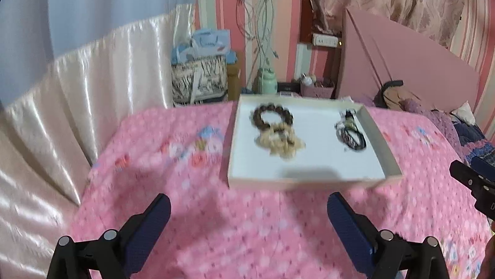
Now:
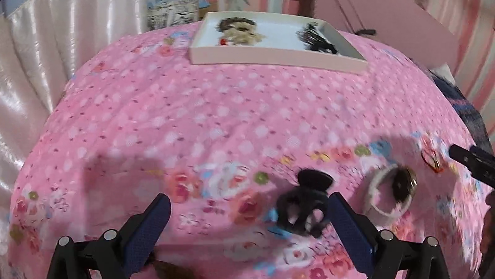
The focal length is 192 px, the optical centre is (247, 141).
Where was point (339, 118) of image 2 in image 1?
hidden
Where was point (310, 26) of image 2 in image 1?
[347, 114]
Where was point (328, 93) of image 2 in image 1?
hidden
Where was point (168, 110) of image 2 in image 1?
[212, 257]
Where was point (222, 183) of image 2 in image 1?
out of view
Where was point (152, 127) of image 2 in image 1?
[199, 273]
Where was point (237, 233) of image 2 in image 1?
out of view
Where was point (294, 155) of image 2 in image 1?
out of view
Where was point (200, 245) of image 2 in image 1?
out of view
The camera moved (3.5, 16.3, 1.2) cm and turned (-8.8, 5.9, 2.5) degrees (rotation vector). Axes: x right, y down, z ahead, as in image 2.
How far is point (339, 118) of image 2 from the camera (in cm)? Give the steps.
In image 1: hidden, so can't triangulate
Depth by eye ≈ 23.7 cm
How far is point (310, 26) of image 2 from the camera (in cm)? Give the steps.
In image 1: (347, 114)
Lens distortion: too large to triangulate
Depth by eye ≈ 42.8 cm
